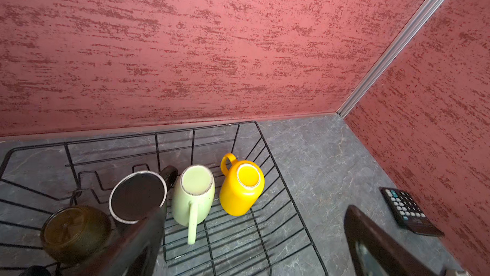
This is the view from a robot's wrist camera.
**Question:** Is the yellow mug located at [243, 185] located at a straight-line distance of at most 0.57 metres from the gripper's fingertips? (yes/no)
**Answer:** Yes

**Question:** Can you tell me which way the gripper should slide sideways to avoid the pale green mug located at [194, 187]?
**Answer:** Right

